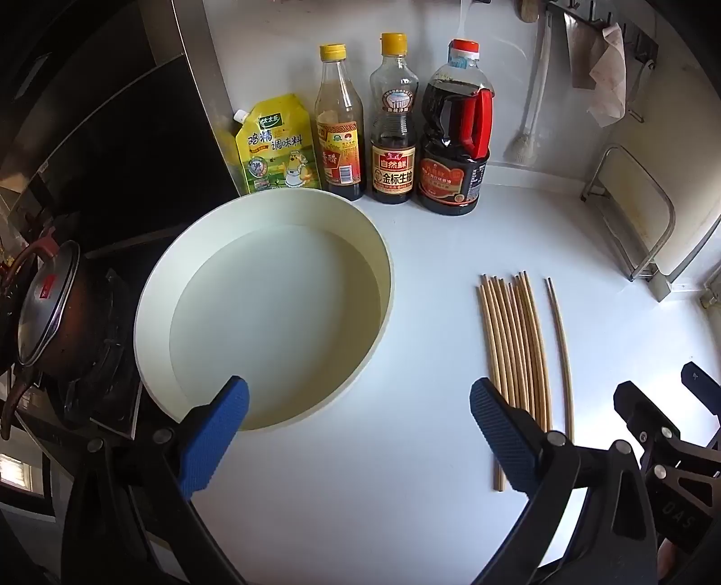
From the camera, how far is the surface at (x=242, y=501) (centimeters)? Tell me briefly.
The surface at (x=242, y=501) has a depth from the camera of 20.3 centimeters.

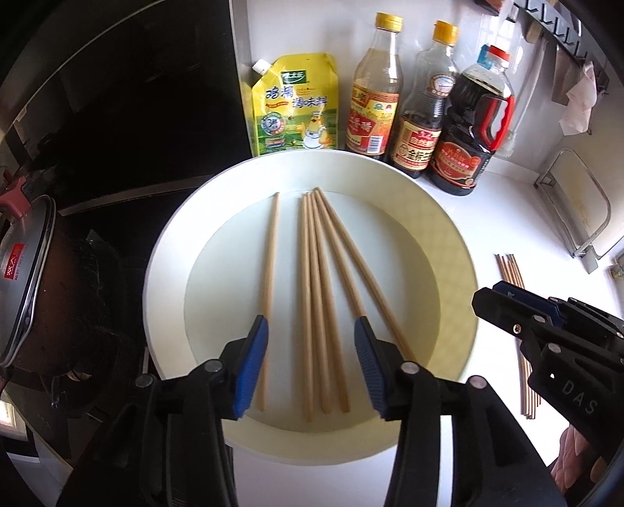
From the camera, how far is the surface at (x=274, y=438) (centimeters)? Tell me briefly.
The surface at (x=274, y=438) has a depth from the camera of 13.7 centimeters.

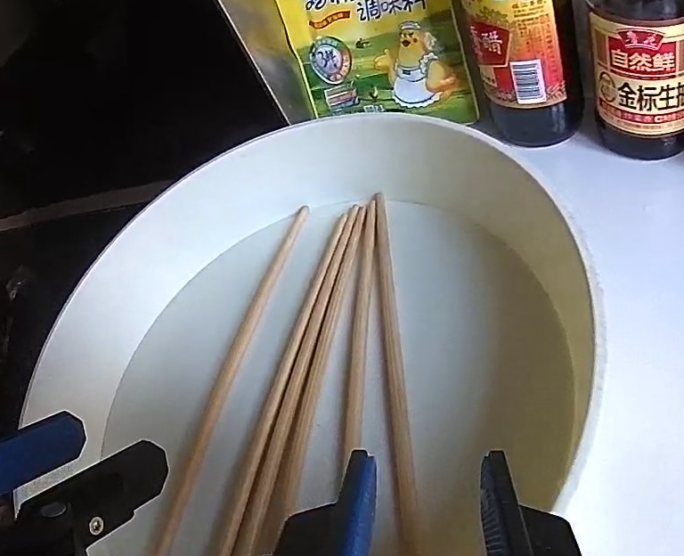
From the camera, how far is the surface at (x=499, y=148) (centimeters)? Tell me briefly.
The surface at (x=499, y=148) has a depth from the camera of 22.7 centimeters.

